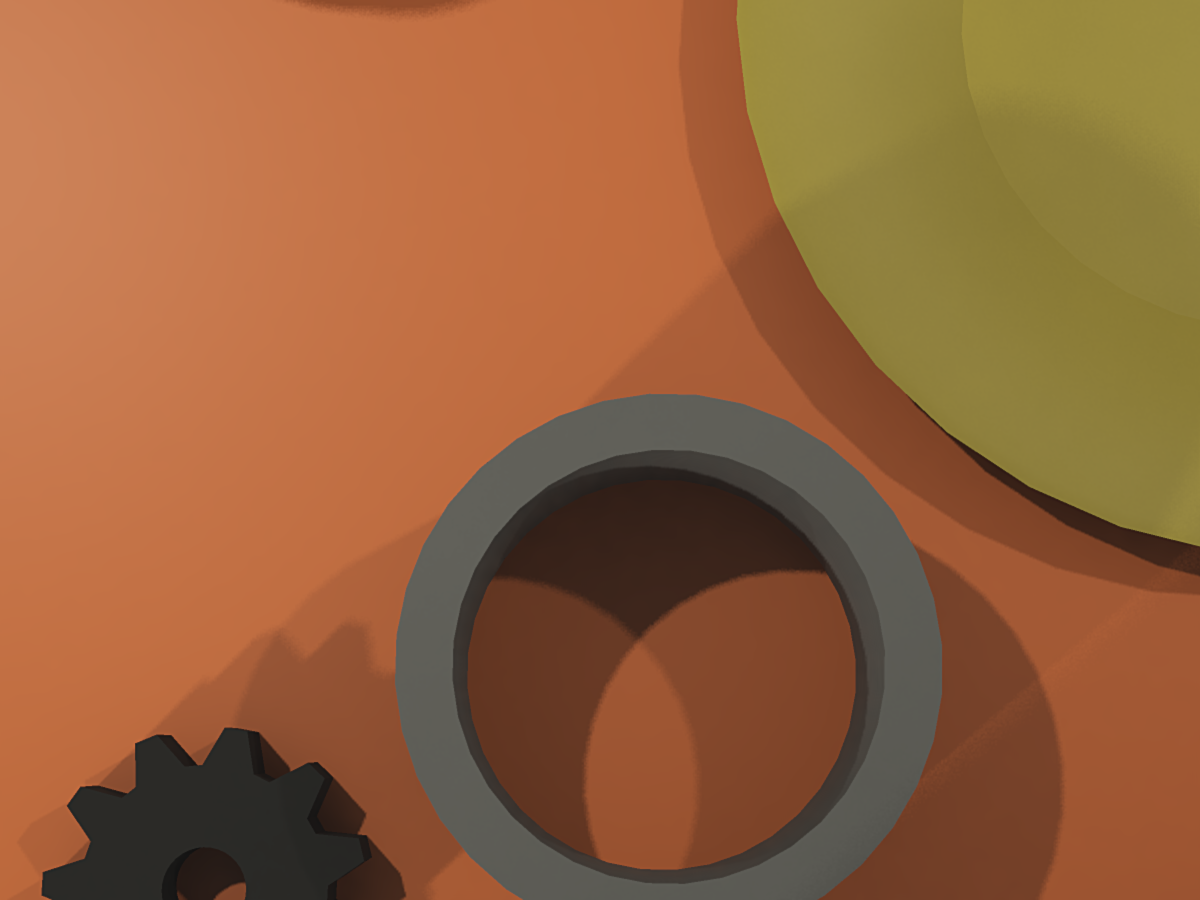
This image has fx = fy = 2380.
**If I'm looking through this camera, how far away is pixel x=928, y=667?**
0.418 m

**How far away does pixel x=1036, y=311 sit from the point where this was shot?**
0.464 m

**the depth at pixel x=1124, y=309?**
0.469 m

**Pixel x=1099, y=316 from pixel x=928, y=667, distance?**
0.091 m

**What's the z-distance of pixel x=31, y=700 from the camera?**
0.465 m

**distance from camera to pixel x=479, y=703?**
0.465 m

